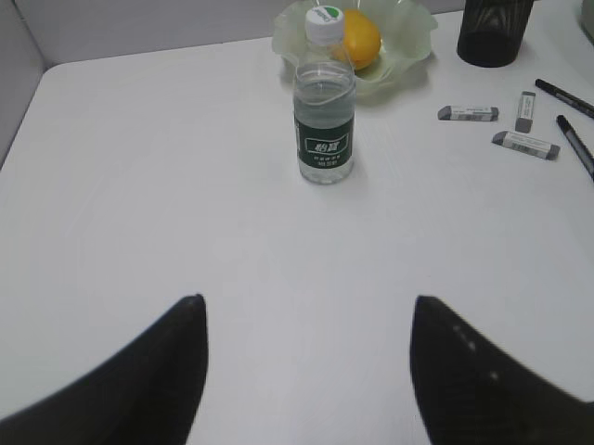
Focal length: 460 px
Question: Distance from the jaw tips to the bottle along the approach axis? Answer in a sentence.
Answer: The fingertips would draw level with the bottle after a forward move of 31.4 centimeters.

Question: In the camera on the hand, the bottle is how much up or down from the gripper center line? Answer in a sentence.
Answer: The up/down move of the end effector in its own frame that lines it up with the bottle is 4.0 centimeters up.

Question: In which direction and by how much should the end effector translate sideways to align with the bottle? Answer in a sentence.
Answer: The side offset from the fingertips to the bottle works out to 2.0 centimeters right.

